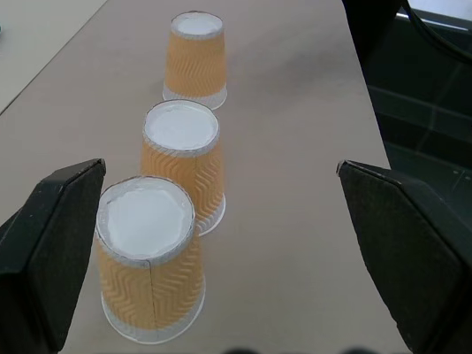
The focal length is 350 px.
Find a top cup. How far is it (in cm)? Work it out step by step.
Position in the image: (196, 69)
Edges: (167, 56), (225, 62)
Size in pixels = sqrt((225 - 167)**2 + (62 - 56)**2) = 58 px
Physical size ~ 6.0 cm
Distance = focal length * physical size / size in pixels = 350 * 6.0 / 58 = 36.2 cm
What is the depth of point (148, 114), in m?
0.238
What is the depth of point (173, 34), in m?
0.330
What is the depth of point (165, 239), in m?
0.165
